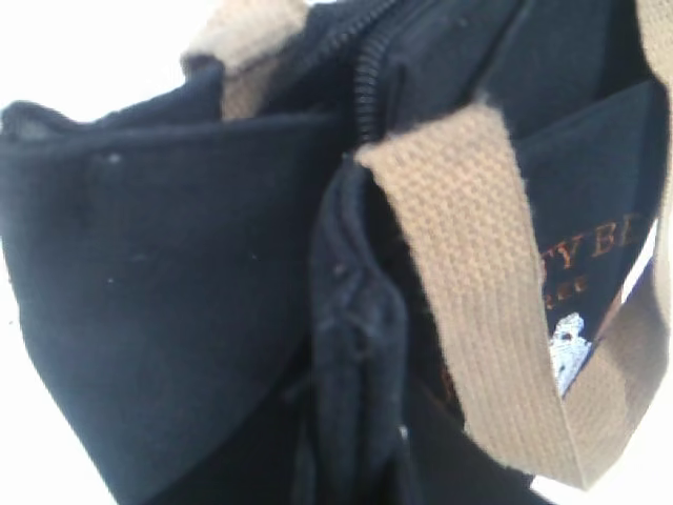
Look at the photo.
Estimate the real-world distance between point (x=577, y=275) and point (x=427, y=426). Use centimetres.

~12.7 centimetres

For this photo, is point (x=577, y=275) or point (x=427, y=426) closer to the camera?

point (x=427, y=426)

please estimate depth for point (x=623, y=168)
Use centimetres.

~17.5 centimetres

